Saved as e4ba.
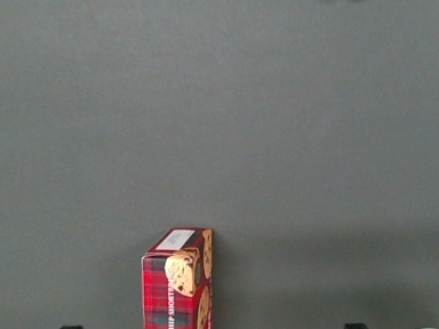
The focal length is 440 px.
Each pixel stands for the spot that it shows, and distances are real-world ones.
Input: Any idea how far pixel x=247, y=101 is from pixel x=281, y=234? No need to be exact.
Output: Roughly 13 centimeters in a straight line.
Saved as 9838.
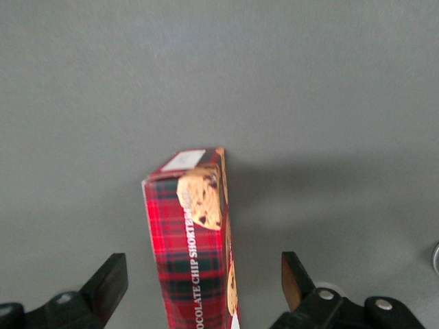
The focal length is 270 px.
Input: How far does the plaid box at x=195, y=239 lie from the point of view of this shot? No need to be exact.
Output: About 15 centimeters.
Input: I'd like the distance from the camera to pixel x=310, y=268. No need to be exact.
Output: The depth is 25 centimeters.
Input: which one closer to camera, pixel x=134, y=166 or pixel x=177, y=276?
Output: It's pixel x=177, y=276.
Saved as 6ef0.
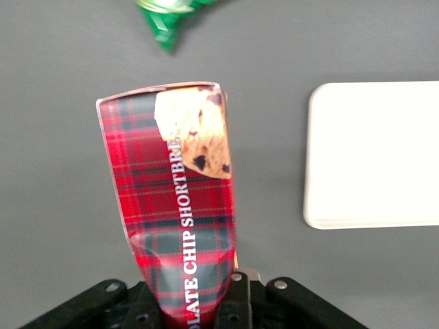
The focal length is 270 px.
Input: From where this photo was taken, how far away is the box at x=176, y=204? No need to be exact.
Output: Roughly 10 centimeters from the viewpoint.
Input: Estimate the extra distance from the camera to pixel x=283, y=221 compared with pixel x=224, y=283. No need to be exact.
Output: Pixel x=283, y=221 sits 37 centimeters further back.
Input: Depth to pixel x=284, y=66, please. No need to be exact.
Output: About 41 centimeters.
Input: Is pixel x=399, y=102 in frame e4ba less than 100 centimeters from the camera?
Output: Yep
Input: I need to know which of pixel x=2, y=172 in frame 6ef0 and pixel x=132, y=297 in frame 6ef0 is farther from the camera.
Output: The farther one is pixel x=2, y=172 in frame 6ef0.
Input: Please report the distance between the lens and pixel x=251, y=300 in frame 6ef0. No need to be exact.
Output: Its depth is about 10 centimeters.
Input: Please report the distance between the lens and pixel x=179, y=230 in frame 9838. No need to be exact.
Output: About 15 centimeters from the camera.
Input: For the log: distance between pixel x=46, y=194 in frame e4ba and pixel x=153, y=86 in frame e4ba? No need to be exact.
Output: About 15 centimeters apart.
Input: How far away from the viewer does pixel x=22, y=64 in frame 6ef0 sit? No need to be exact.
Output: Approximately 39 centimeters.
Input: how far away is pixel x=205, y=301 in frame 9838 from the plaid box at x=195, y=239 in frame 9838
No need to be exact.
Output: I get 4 centimeters.
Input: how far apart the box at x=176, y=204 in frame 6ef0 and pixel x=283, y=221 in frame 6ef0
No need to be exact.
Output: Straight line: 40 centimeters.
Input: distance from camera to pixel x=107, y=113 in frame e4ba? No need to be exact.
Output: 42 centimeters from the camera.
